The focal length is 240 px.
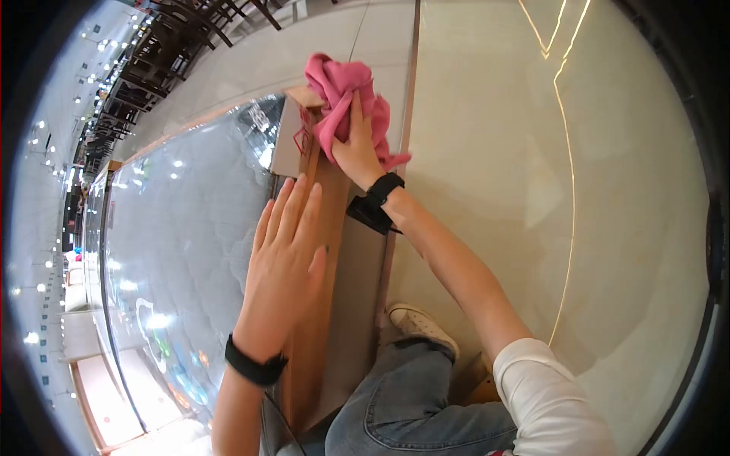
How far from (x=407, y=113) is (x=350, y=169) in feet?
1.748

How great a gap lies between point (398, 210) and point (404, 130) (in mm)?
505

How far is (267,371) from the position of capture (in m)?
0.176

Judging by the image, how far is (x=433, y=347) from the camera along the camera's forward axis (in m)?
0.485

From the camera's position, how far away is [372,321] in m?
0.688

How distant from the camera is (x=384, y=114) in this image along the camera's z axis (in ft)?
1.201

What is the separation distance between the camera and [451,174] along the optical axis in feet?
2.038

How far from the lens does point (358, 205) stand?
329 millimetres

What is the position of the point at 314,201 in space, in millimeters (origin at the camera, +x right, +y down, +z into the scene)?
(-55, -43, 223)

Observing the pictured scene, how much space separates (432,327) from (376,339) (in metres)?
0.192

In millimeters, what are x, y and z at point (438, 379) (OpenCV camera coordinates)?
(114, 226, 335)

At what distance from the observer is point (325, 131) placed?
281 mm

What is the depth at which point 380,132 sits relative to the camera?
37.3 centimetres

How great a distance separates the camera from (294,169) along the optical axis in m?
0.285

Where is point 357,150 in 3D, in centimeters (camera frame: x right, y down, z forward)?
(-1.7, -12.4, 29.1)
